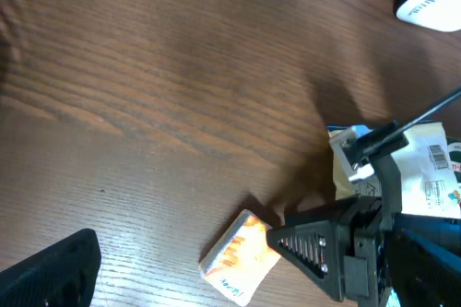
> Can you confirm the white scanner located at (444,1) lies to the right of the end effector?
Yes.
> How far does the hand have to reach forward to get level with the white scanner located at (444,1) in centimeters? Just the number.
26.3
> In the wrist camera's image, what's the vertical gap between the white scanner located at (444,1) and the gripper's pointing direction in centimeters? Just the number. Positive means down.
-6.8
